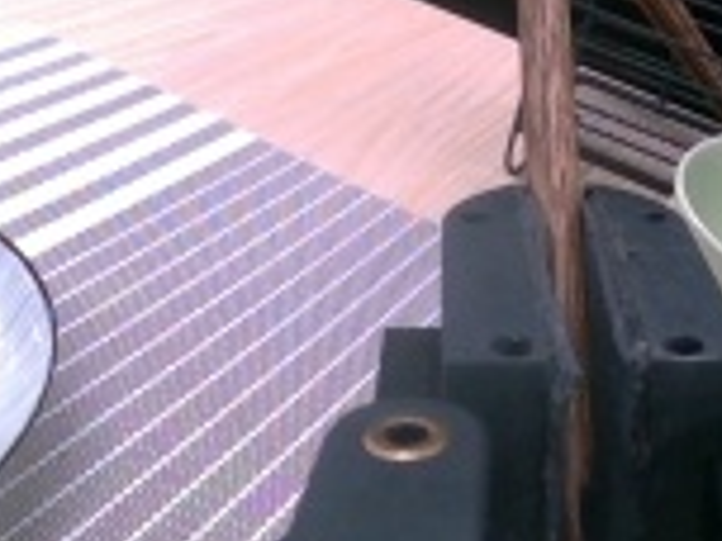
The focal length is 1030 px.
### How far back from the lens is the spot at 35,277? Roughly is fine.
around 32 centimeters

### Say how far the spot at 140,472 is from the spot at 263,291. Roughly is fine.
around 10 centimeters

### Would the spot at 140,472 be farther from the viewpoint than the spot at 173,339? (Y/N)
N

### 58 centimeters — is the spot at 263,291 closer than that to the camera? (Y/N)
Y

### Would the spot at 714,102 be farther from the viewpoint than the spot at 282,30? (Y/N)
N

